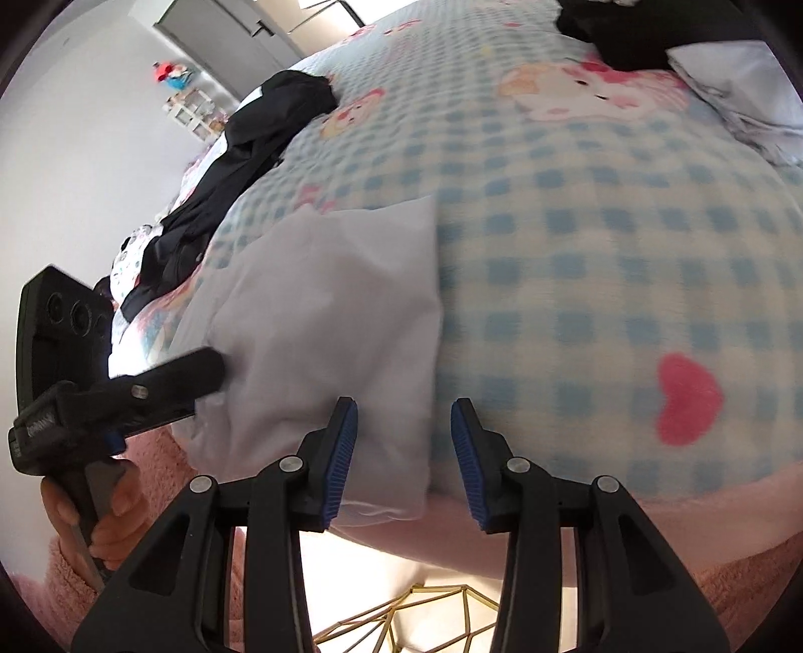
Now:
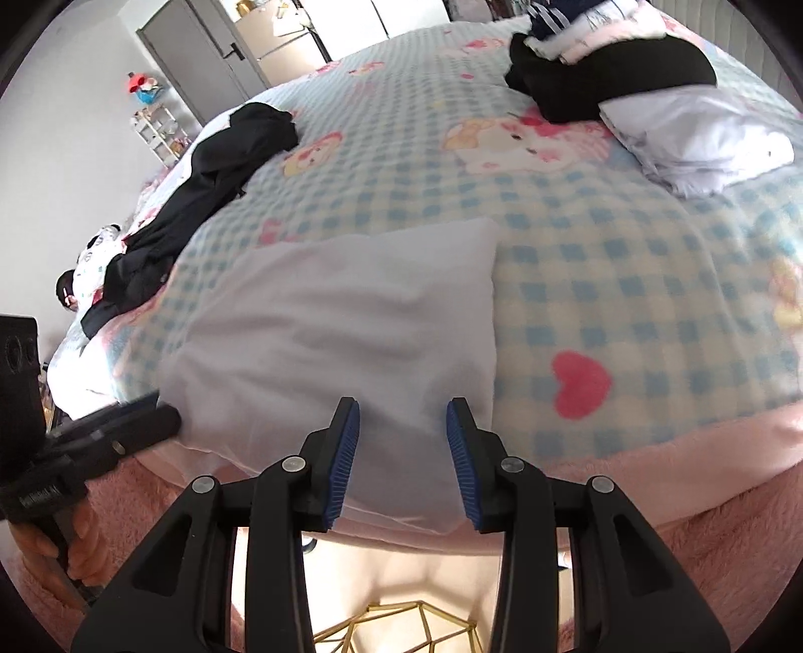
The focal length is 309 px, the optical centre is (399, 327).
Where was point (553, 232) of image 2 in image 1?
[648, 191]
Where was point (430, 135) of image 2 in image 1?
[482, 82]
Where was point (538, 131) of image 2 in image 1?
[604, 77]
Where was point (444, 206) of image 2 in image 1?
[509, 157]
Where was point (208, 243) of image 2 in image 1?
[242, 216]
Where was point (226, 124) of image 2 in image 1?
[258, 94]
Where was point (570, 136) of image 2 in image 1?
[641, 83]
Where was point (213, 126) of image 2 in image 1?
[247, 99]
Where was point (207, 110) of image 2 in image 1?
[243, 88]
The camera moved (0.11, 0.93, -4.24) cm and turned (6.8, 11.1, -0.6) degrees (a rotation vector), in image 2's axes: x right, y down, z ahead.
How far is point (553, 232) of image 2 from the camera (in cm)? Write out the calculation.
Match in image 1: (648, 191)
Lens distortion: too large to triangulate
Estimated depth ≈ 17.6 cm
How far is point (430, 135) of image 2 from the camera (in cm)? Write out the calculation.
Match in image 1: (482, 82)
Lens distortion: too large to triangulate
Estimated depth ≈ 30.8 cm
